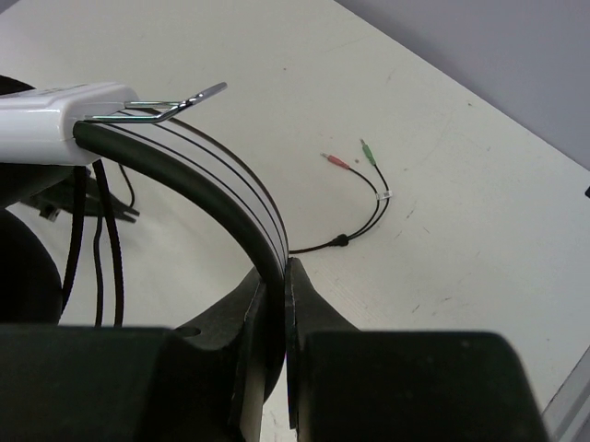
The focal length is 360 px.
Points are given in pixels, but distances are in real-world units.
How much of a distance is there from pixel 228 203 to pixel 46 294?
0.138 metres

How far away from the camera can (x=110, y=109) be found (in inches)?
4.08

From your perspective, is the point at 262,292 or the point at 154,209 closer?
the point at 262,292

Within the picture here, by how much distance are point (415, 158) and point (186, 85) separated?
1.299 feet

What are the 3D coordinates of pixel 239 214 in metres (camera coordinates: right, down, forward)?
(-0.016, -0.003, 0.102)

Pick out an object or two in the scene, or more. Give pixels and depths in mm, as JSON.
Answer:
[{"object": "headband", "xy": [221, 180], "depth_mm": 105}]

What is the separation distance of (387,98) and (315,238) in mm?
260

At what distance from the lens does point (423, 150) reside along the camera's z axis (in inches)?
21.57

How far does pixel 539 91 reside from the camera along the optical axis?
1.634 ft

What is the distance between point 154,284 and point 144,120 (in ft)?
1.480

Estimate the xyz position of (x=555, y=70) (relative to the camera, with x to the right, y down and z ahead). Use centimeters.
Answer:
(33.8, -20.3, 46.3)

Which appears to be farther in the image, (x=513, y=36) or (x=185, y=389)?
(x=513, y=36)

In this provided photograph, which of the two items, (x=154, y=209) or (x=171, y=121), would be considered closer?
(x=171, y=121)

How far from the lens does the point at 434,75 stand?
0.587 meters

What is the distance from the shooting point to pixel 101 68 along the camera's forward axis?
630 millimetres

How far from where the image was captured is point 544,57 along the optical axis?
1.514ft

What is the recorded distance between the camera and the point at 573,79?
1.491ft

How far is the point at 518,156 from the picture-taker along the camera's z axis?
0.536 metres
